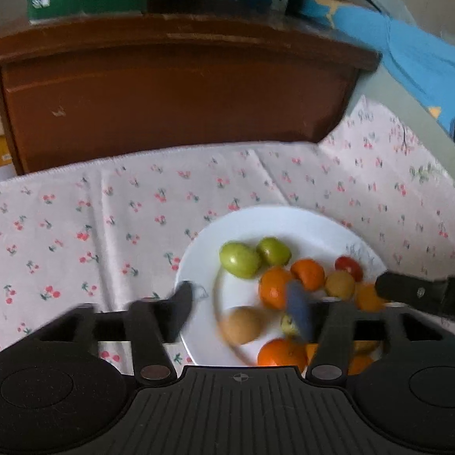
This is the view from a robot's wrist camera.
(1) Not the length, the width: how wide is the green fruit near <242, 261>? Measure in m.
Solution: 0.034
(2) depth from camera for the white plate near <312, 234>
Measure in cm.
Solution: 28.4
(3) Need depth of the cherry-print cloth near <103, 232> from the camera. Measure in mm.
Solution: 245
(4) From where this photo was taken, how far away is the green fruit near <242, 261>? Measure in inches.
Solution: 9.0
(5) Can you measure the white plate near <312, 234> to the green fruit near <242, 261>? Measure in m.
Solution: 0.091
